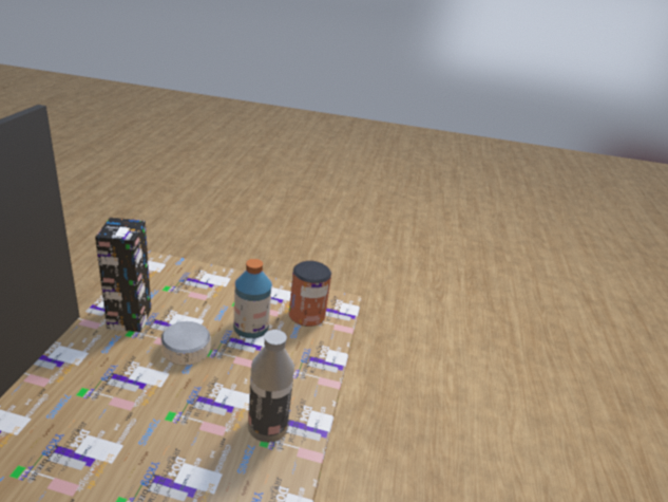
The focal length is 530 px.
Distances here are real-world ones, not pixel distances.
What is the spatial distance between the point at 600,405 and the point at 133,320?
78.52 inches

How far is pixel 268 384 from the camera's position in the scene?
714 mm

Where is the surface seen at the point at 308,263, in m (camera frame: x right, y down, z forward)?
(-0.050, 0.025, 1.009)

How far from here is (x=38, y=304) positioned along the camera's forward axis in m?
1.152

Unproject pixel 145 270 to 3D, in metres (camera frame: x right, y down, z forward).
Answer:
(-0.343, 0.035, 0.926)

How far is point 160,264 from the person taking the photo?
1.133 metres

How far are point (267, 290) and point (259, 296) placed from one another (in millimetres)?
20

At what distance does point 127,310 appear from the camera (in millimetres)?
911

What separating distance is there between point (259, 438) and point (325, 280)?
0.314 metres

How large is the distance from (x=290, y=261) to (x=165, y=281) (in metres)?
1.771

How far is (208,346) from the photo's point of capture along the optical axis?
901 millimetres

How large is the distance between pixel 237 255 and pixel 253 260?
1946 millimetres

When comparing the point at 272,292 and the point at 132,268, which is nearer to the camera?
the point at 132,268

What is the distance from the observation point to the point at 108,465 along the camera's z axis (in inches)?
27.60

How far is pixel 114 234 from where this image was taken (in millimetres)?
847

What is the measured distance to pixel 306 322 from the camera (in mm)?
1009

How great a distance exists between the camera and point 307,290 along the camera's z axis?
97.1cm

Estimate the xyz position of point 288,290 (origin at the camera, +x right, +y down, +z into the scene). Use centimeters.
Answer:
(-9.8, 8.4, 111.5)

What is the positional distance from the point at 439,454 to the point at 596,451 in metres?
0.594
